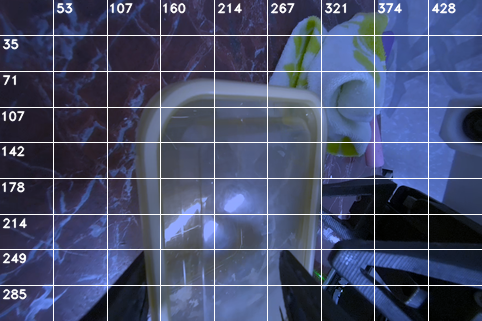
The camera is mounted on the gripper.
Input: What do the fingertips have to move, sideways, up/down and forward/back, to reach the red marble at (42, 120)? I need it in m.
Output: left by 0.095 metres, then up by 0.059 metres, then forward by 0.035 metres
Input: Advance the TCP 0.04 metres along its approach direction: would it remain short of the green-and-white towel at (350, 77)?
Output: yes
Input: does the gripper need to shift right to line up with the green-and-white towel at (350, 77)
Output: yes
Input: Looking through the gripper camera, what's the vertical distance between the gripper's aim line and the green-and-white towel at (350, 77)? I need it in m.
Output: up by 0.074 metres
